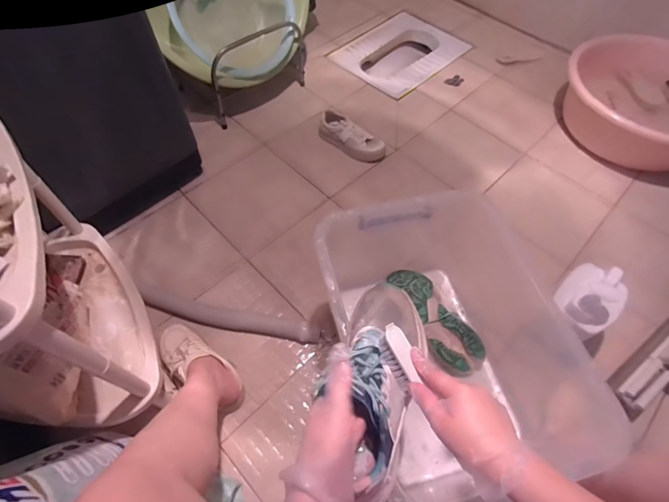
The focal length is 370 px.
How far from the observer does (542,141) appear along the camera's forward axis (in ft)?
3.93

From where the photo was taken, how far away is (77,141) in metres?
0.82

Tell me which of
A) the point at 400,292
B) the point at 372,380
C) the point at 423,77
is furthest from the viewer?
the point at 423,77

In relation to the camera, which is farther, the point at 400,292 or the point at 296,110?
the point at 296,110

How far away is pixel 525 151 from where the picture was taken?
3.893ft

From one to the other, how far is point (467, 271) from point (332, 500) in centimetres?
65.2

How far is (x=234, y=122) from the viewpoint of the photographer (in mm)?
1230

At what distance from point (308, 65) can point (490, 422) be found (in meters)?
1.31

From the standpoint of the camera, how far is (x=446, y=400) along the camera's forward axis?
0.39 m

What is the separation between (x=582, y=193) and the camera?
3.562ft

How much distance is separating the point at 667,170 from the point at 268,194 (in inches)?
47.44

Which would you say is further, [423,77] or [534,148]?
[423,77]

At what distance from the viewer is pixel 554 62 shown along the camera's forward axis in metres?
1.37

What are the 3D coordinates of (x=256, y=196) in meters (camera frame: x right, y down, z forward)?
(-0.222, -0.155, 1.052)

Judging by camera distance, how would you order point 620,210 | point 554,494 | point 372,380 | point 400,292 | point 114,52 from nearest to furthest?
1. point 554,494
2. point 372,380
3. point 400,292
4. point 114,52
5. point 620,210

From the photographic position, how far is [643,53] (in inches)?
48.51

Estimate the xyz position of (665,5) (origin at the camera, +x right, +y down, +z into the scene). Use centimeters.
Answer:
(126.0, -93.6, 139.9)

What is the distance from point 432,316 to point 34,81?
0.93 metres

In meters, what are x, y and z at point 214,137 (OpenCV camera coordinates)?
(-0.391, -0.370, 1.195)

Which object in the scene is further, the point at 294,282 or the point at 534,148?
the point at 534,148

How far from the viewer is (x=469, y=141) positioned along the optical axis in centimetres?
120.4

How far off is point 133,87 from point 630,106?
149.0cm

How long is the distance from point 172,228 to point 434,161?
791mm
